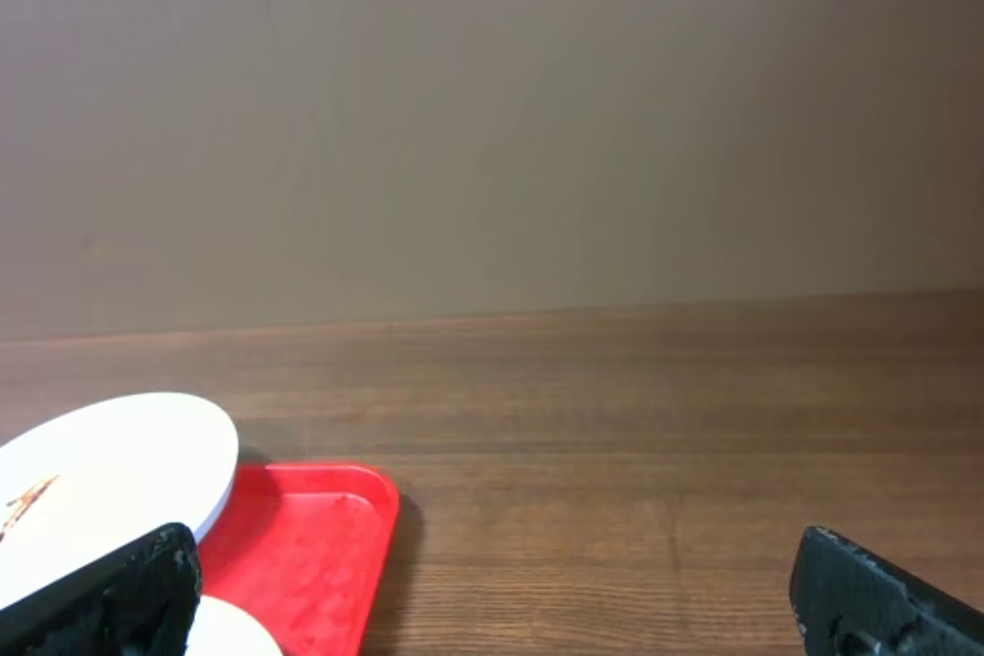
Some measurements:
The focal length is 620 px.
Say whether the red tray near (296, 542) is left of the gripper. yes
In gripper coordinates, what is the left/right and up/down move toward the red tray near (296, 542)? left 11.6 cm, down 18.9 cm
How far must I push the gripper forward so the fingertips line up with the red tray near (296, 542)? 19.9 cm
